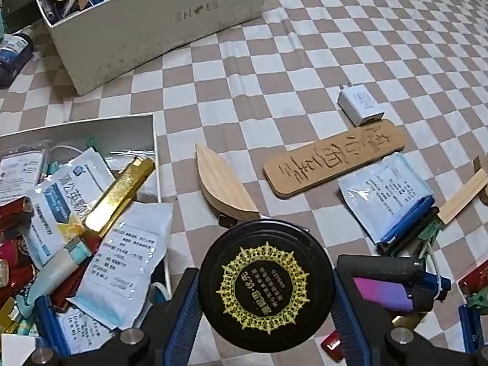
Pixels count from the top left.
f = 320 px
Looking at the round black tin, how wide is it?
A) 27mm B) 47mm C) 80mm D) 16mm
B
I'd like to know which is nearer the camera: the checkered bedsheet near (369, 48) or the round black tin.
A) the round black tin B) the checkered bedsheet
A
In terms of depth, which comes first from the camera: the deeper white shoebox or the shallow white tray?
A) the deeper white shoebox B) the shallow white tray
B
